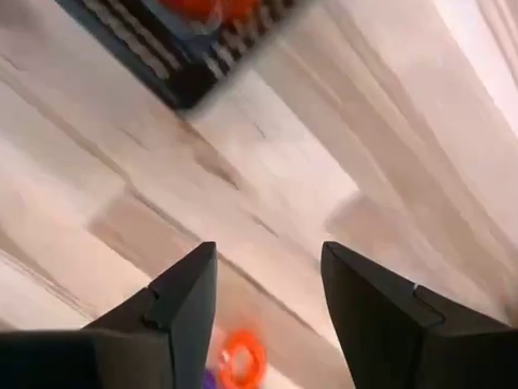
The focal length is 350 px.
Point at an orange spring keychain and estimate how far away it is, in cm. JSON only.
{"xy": [241, 341], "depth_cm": 24.7}
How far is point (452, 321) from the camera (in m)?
0.059
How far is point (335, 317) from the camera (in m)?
0.095
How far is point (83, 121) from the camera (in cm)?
18.8
